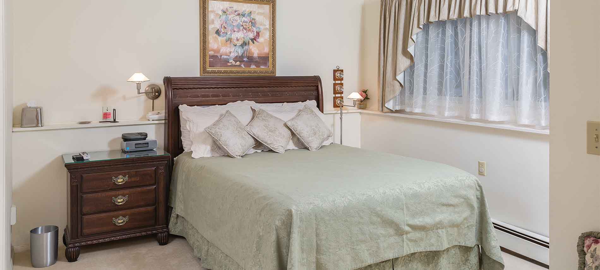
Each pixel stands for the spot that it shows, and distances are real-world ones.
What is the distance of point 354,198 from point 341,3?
120 inches

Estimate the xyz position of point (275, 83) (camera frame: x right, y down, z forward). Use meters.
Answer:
(-0.24, -0.51, 4.50)

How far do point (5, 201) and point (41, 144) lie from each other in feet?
5.15

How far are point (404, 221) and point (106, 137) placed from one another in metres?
2.56

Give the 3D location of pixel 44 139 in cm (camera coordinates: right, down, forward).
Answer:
(-199, 3, 356)

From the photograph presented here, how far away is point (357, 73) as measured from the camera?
5148 mm

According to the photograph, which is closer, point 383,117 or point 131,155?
point 131,155

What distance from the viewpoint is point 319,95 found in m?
4.71

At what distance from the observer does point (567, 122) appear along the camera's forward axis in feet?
4.92

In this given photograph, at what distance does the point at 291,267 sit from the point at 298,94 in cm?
263

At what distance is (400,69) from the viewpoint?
4496mm

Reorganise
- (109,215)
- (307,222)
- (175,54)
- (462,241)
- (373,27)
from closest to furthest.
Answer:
1. (307,222)
2. (462,241)
3. (109,215)
4. (175,54)
5. (373,27)

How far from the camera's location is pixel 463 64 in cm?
390

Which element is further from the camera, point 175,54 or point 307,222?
point 175,54

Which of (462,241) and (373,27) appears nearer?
(462,241)

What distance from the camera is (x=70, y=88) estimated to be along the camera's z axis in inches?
147

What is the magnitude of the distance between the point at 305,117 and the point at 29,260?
2397mm

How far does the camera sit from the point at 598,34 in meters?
1.39

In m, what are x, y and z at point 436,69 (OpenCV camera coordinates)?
(1.25, -0.60, 4.19)

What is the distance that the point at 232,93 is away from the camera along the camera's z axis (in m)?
4.28

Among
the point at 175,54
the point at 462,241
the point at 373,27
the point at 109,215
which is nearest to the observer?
the point at 462,241

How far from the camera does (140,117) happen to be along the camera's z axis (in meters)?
4.05

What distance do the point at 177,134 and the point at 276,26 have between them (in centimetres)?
148
